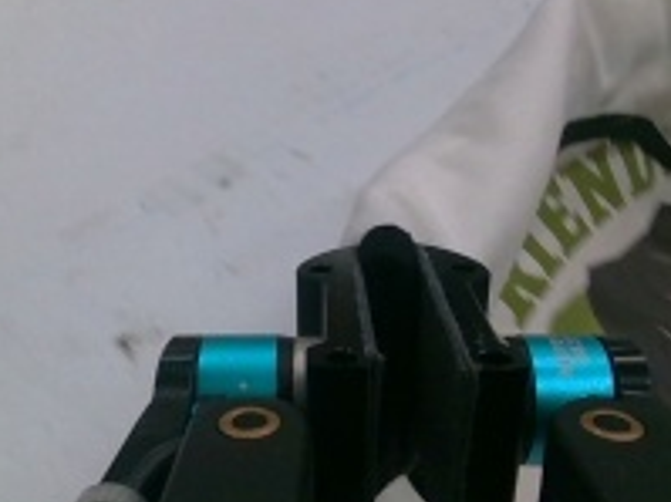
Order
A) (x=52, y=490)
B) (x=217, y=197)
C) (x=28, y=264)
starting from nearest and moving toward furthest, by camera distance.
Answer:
1. (x=52, y=490)
2. (x=28, y=264)
3. (x=217, y=197)

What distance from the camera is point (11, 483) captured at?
0.545 feet

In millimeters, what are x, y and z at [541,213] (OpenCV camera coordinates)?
(65, -11, 235)

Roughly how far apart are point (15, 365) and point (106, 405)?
28 mm

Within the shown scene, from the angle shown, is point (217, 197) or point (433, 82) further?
point (433, 82)

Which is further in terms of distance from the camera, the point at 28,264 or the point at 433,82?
the point at 433,82

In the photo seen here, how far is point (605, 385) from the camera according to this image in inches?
3.27

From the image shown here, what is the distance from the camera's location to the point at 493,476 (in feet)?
0.27

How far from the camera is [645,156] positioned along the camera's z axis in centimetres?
27.0

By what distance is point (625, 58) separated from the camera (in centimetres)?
24.6

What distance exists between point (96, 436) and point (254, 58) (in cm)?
19.1

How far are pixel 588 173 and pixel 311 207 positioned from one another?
0.09m

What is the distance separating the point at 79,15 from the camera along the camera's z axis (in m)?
0.33

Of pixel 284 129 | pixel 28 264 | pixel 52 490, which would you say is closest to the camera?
pixel 52 490

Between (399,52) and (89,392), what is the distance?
21.7 centimetres

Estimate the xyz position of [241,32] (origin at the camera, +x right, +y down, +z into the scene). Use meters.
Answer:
(-0.042, -0.097, 0.334)

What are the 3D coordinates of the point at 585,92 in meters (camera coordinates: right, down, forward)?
(0.080, -0.051, 0.242)

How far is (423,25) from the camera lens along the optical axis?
358 mm

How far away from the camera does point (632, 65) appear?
247 mm

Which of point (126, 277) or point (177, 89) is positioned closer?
point (126, 277)

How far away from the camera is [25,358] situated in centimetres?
19.2

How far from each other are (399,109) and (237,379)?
227 mm

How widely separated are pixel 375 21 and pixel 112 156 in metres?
0.16
